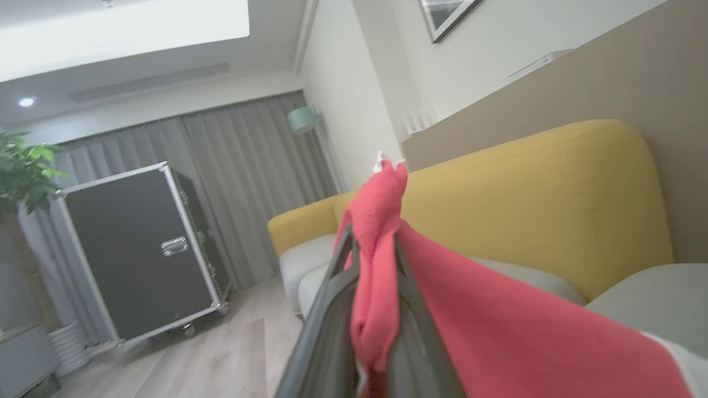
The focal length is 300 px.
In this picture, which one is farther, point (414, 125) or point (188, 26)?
point (188, 26)

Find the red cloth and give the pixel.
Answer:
(375, 268)

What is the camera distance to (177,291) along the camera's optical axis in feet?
7.17

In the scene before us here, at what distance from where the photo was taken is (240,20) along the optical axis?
2606mm

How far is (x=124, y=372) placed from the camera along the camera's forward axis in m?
1.93

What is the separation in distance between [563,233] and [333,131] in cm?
264.6

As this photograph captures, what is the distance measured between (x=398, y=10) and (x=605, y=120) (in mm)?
1665

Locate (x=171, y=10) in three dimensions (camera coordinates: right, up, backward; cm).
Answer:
(-141.1, 145.7, -233.4)

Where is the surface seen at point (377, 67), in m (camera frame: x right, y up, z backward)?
(0.158, 0.860, -1.969)

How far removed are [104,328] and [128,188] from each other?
68.78 inches

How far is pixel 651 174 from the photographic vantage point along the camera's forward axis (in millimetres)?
704

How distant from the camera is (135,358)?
2.12 m

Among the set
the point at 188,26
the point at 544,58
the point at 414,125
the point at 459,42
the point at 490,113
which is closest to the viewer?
the point at 544,58

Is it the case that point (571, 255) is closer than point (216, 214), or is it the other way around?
point (571, 255)

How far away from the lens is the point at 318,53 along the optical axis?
2822 millimetres

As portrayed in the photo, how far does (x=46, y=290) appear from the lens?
7.573 feet

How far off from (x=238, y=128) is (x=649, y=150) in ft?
11.58

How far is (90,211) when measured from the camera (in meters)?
2.05
